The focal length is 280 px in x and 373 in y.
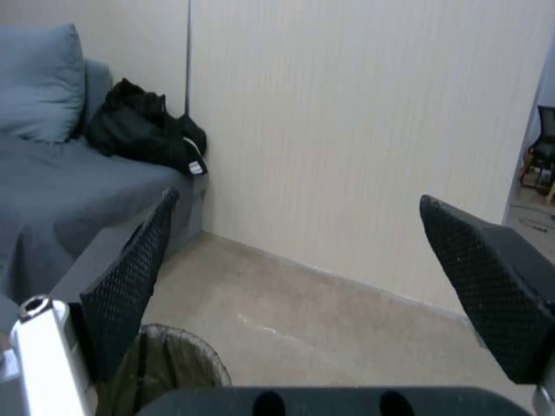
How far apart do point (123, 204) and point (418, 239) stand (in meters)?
1.050

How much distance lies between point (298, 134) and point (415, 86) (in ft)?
1.475

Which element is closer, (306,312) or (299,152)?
(306,312)

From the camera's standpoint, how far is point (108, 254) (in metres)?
0.079

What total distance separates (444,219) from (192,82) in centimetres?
131.6

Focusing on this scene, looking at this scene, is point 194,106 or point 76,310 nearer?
point 76,310

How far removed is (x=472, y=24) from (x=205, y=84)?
1.019m

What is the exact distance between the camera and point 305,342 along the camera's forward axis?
88.0 cm

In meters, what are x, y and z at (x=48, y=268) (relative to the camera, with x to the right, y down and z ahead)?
(-0.529, 0.097, 0.645)

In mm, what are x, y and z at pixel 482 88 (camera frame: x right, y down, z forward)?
(696, -316, 954)

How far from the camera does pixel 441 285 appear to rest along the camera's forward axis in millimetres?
1113

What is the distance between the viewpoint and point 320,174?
117.2 centimetres

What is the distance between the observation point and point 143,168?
102.4cm

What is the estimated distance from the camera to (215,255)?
1236mm

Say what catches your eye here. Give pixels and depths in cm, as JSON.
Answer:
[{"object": "wall", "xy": [347, 145], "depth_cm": 111.9}, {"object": "bin", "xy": [173, 361], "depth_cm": 44.3}]

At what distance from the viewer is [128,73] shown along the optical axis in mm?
1339

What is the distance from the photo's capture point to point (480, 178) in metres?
1.005
